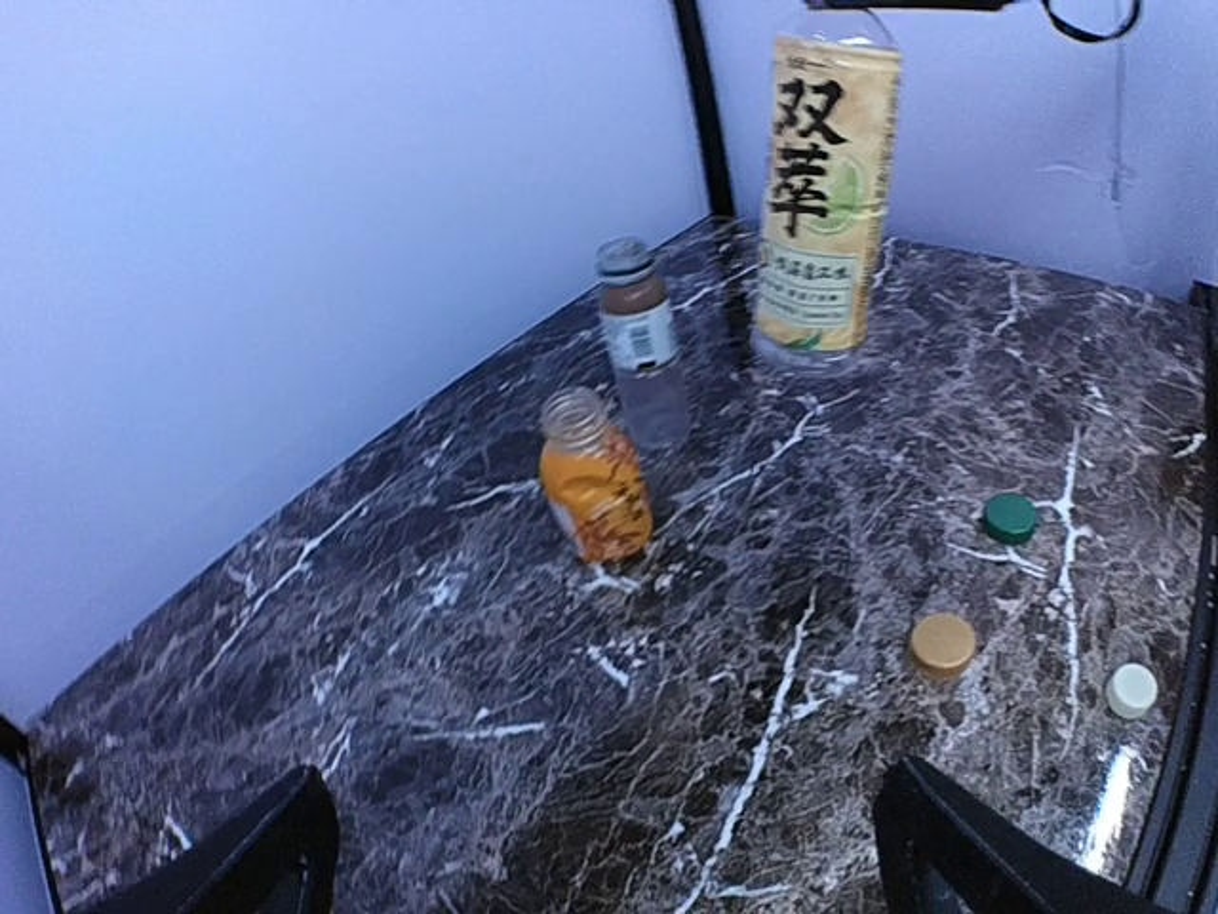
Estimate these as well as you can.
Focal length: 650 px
To approach the cap at (941, 642) from the side away from the short orange bottle at (594, 484), do I come in from the left or right, in the camera view? right
To get the cap at (941, 642) sliding toward the short orange bottle at (594, 484), which side of it do I hit, right or left, camera view? right
